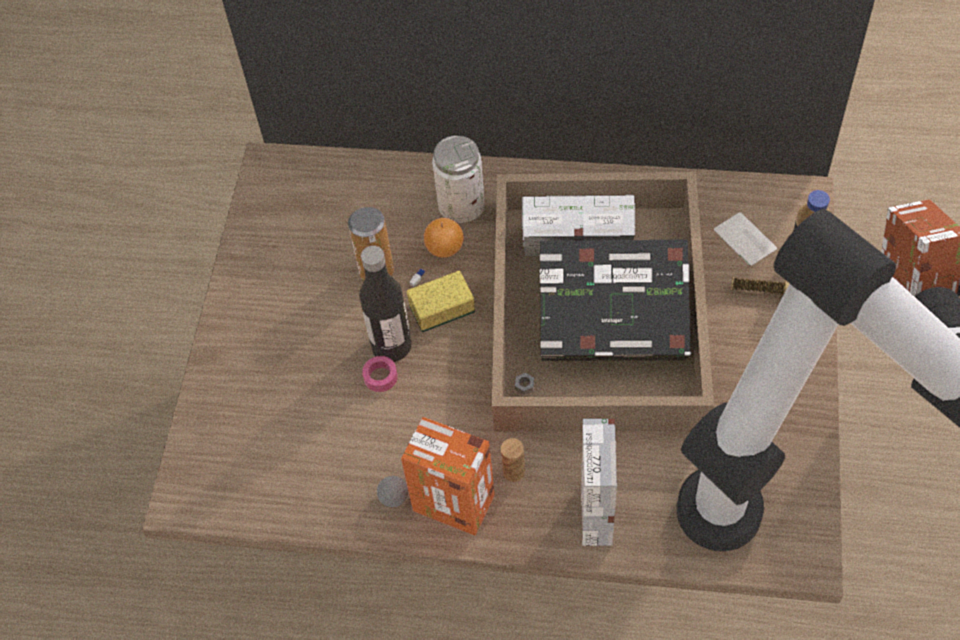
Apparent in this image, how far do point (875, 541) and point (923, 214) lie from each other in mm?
1049

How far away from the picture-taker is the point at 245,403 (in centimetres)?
193.3

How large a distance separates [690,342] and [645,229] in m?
0.211

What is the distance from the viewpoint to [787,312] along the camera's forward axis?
1461mm

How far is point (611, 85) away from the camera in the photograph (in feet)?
6.894

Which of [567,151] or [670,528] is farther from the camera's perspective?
[567,151]

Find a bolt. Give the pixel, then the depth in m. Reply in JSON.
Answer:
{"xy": [759, 285], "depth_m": 1.967}

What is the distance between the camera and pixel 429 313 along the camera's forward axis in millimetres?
1951

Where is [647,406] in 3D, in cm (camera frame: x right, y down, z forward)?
(22.7, 11.7, 181.3)

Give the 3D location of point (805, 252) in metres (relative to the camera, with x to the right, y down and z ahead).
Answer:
(0.342, -0.071, 1.404)

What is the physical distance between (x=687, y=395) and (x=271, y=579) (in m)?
1.067

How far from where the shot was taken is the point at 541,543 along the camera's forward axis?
1.794 m

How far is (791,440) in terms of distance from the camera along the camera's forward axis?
1.855 metres

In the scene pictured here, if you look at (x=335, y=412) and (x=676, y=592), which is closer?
(x=335, y=412)

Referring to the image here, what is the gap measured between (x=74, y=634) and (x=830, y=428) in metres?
1.513

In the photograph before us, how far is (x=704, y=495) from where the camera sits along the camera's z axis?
67.62 inches

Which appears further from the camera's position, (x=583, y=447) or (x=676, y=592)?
(x=676, y=592)

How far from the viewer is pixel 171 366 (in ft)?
9.417

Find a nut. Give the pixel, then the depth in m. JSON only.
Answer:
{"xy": [523, 379], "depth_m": 1.919}
